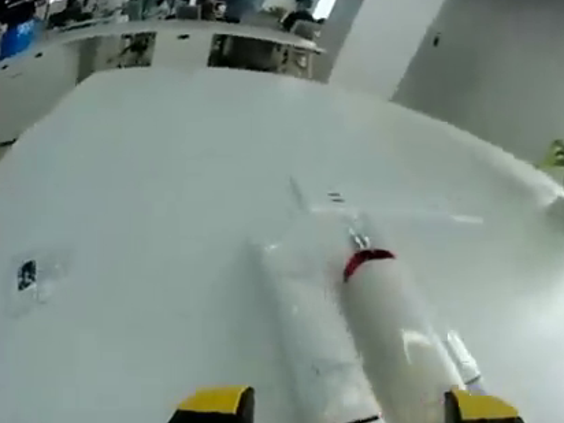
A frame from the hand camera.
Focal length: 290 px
The camera's distance to the point at (321, 242) comes out to 255 mm.
Between the point at (321, 242) and the point at (234, 258), the distance is 78 mm.
The depth of the point at (556, 58) exceeds that of the point at (234, 258) by 1087 mm.
